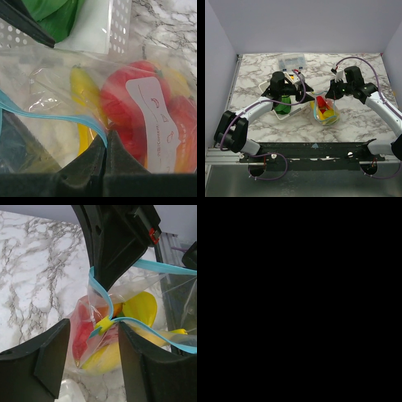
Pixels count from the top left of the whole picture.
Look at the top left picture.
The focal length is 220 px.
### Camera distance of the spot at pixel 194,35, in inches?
Maybe 11.5 inches.

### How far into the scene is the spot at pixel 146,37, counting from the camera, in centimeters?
I'd estimate 32.4 centimeters.

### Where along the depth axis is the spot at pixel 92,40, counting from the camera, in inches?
Maybe 14.5 inches.

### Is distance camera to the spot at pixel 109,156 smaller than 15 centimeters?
yes

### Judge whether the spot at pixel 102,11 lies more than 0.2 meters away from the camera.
yes

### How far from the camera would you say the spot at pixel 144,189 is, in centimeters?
Roughly 3.1 centimeters from the viewpoint.

